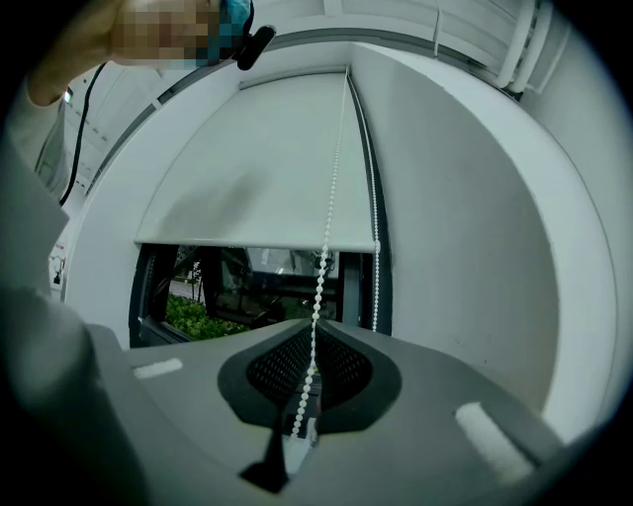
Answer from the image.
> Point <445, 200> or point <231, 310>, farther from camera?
point <231, 310>
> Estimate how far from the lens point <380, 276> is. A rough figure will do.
245 mm
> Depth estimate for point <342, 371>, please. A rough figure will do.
73 mm
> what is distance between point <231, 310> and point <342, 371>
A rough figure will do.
713 mm
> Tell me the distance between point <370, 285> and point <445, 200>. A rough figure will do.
186 mm
